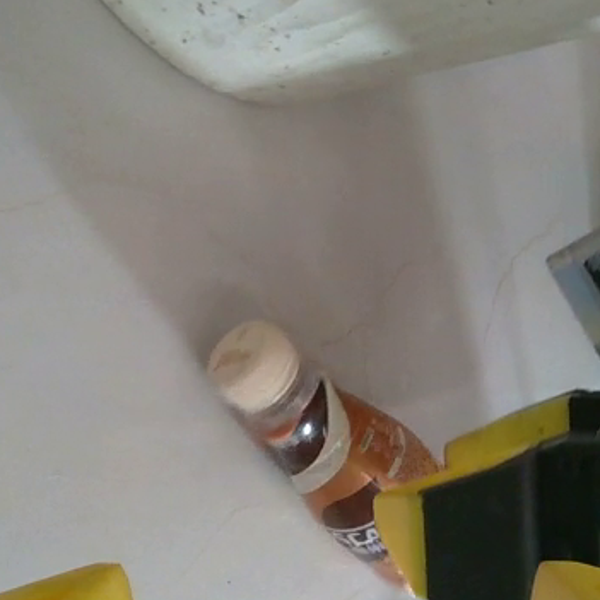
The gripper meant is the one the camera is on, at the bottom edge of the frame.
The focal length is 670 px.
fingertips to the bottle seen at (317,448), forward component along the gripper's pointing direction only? The bottle seen at (317,448): 15.5 cm.
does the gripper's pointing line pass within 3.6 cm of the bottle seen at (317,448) No
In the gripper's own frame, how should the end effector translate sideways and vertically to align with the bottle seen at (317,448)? The gripper should go 0.4 cm to the left and 8.0 cm down.
